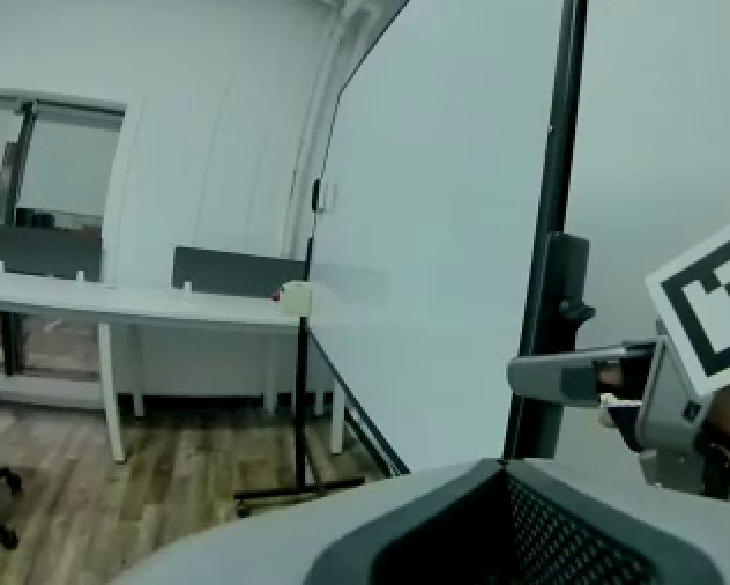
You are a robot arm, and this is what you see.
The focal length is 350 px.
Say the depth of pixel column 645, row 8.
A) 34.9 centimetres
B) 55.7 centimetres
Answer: B)
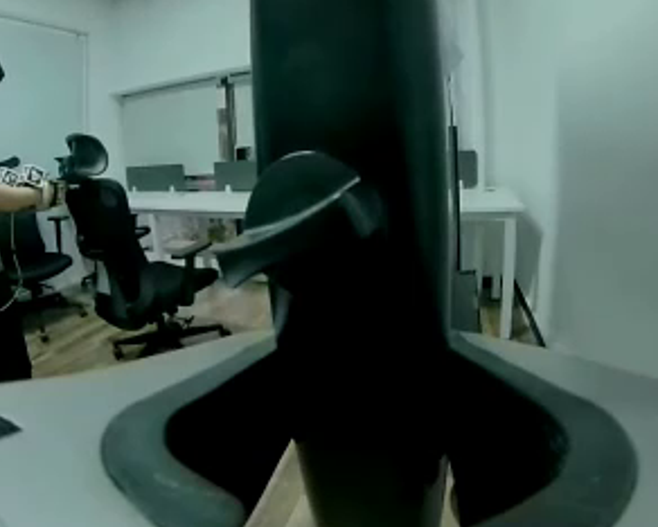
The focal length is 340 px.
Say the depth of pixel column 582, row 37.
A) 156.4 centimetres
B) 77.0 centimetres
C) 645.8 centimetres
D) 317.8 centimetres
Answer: B)
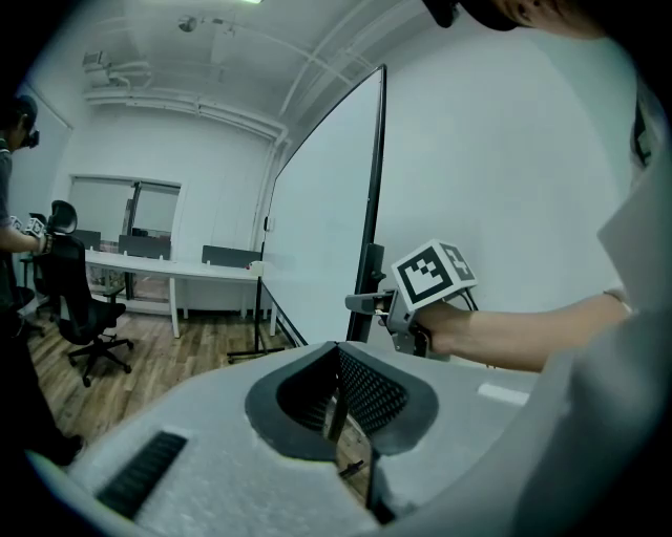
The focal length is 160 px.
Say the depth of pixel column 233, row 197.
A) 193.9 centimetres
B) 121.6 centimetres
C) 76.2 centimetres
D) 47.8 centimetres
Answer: A)
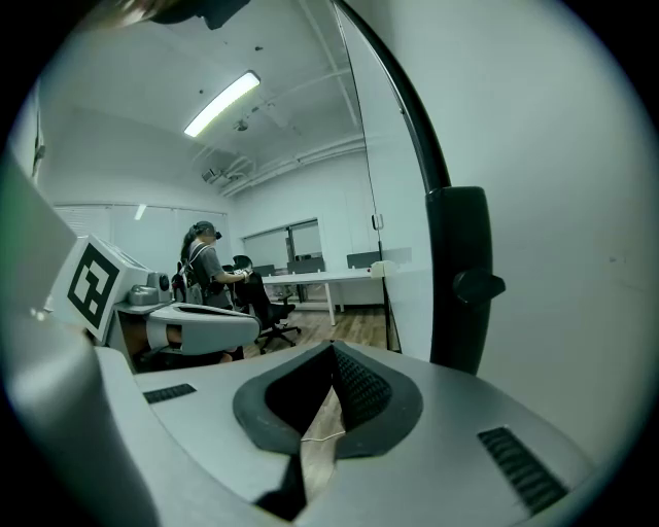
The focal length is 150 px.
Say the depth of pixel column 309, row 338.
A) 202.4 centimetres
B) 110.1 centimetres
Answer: A)
